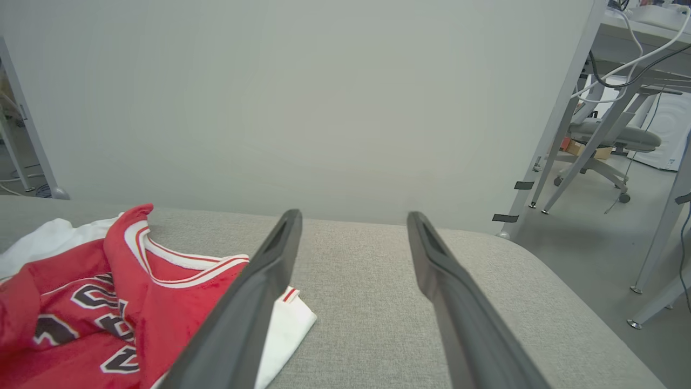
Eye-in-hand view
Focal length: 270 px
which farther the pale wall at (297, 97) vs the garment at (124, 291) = pale wall
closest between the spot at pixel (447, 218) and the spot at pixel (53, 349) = spot at pixel (53, 349)
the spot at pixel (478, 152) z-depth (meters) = 0.596
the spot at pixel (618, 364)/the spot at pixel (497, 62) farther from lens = spot at pixel (497, 62)
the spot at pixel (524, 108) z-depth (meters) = 0.550
